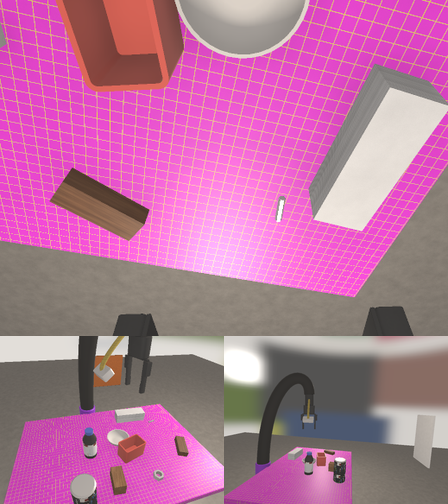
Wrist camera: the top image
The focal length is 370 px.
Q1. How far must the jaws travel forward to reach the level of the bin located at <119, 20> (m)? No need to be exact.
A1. approx. 0.24 meters

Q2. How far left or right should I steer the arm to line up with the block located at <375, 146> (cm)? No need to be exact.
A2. 10 centimeters to the right

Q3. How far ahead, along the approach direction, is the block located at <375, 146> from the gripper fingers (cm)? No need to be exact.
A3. approx. 19 centimeters

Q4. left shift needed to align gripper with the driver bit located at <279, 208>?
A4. no

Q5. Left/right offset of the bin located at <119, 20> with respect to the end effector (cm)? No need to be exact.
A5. 11 centimeters to the left

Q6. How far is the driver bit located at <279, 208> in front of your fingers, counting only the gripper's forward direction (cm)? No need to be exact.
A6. approx. 23 centimeters

